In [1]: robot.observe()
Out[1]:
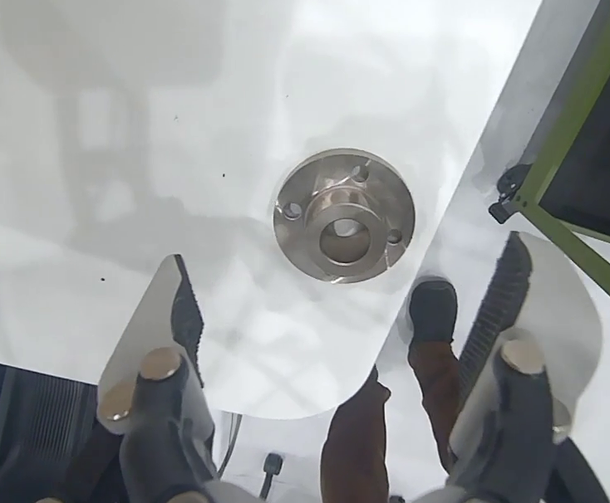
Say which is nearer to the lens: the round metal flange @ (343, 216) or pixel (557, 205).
the round metal flange @ (343, 216)

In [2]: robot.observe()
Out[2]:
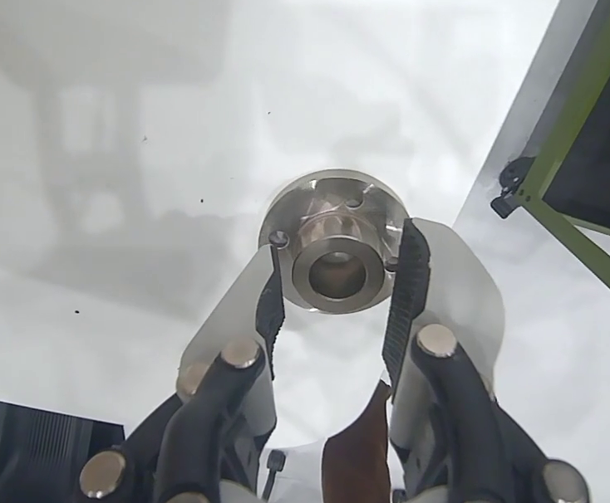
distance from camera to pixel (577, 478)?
61 mm

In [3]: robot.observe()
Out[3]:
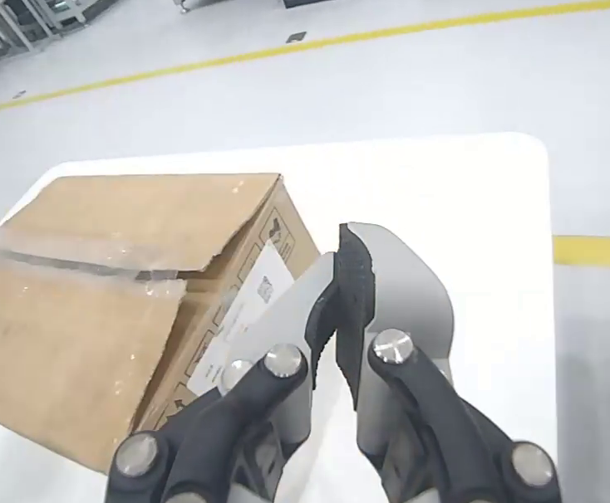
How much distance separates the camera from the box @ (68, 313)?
318 mm

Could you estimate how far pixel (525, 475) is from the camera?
63 mm

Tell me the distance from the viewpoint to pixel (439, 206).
466 mm

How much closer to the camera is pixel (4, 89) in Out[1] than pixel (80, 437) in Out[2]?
510 mm

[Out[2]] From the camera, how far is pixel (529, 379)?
1000 mm

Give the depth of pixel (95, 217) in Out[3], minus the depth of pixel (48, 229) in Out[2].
238 mm

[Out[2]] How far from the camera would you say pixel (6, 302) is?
173 mm

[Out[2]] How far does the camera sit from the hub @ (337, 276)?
136 mm

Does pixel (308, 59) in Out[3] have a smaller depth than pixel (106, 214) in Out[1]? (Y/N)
N

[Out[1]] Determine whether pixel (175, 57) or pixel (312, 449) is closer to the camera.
pixel (175, 57)

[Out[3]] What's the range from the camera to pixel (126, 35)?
3545 mm

